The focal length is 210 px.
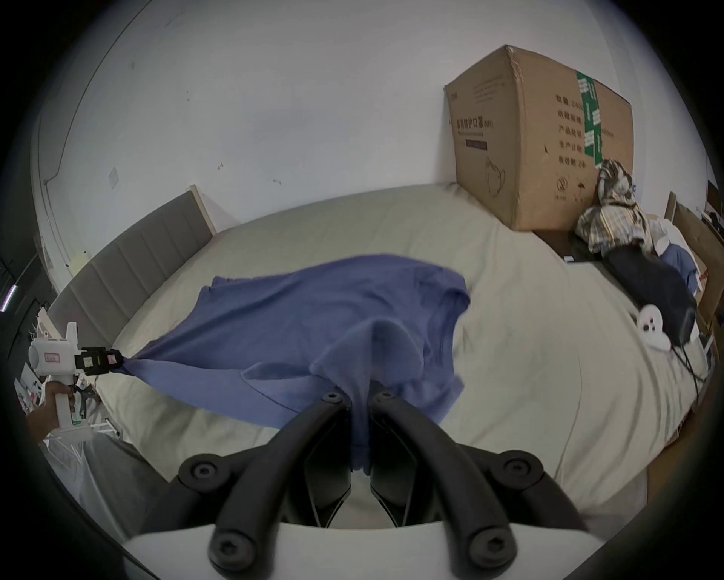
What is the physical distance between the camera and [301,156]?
918 millimetres

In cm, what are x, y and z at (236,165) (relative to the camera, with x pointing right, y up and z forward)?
(-71.1, 70.6, 94.2)

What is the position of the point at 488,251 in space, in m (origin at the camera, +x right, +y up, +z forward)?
(0.278, 0.086, 0.413)

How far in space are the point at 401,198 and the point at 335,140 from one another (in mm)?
461

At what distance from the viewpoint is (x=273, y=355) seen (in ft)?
0.942

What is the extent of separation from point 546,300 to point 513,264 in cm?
10.9

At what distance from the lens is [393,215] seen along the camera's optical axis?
0.653 m

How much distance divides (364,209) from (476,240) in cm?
44.9

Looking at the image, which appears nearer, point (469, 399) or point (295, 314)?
point (469, 399)

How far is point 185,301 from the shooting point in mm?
536

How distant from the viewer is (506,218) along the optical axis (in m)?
0.493

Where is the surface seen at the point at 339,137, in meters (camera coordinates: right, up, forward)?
(-0.108, 0.729, 0.853)

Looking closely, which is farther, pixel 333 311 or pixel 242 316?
pixel 242 316

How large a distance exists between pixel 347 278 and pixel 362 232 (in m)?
0.262

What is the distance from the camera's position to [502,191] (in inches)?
19.13

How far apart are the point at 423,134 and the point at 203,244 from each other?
139.0 cm

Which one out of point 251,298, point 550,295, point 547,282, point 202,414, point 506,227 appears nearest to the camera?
point 202,414

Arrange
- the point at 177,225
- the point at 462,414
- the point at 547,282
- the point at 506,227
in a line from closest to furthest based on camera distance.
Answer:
the point at 462,414
the point at 547,282
the point at 506,227
the point at 177,225

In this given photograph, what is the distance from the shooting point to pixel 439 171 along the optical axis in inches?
36.04

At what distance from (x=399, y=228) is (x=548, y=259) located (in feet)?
1.282

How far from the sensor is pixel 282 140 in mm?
863

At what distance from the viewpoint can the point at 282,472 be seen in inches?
1.73

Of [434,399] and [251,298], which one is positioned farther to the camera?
[251,298]
